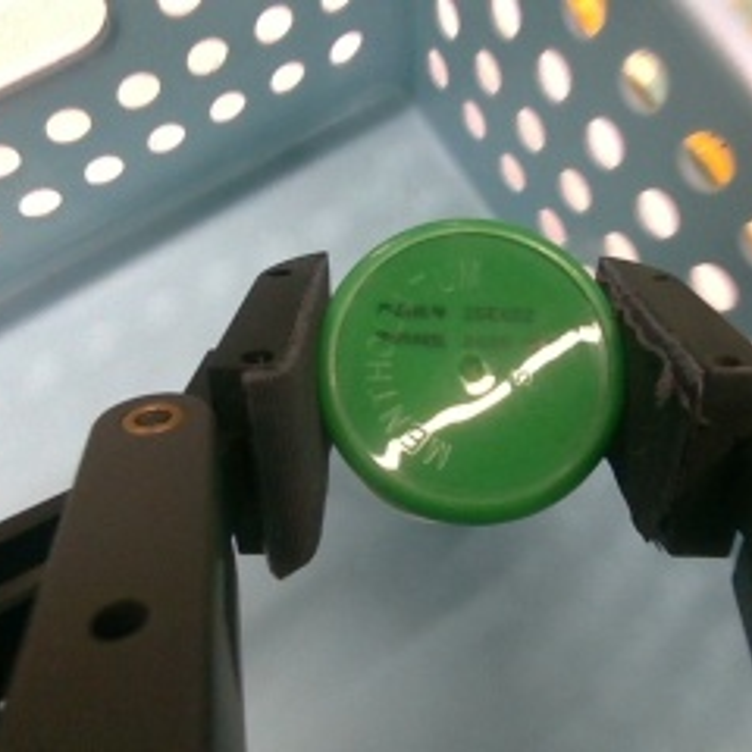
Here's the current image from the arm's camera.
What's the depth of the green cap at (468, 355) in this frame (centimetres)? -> 8.1 cm
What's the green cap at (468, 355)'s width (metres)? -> 0.035 m
